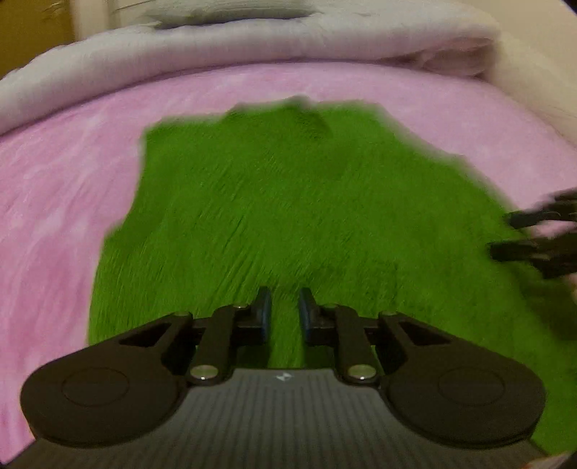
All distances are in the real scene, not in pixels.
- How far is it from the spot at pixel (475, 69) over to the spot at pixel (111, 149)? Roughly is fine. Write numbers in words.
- one thousand two hundred millimetres
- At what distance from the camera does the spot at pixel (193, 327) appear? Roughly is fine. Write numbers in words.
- eighty-eight millimetres
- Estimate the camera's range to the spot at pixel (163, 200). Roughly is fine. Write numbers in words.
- two hundred thirty-two millimetres
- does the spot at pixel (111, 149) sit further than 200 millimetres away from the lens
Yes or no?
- yes
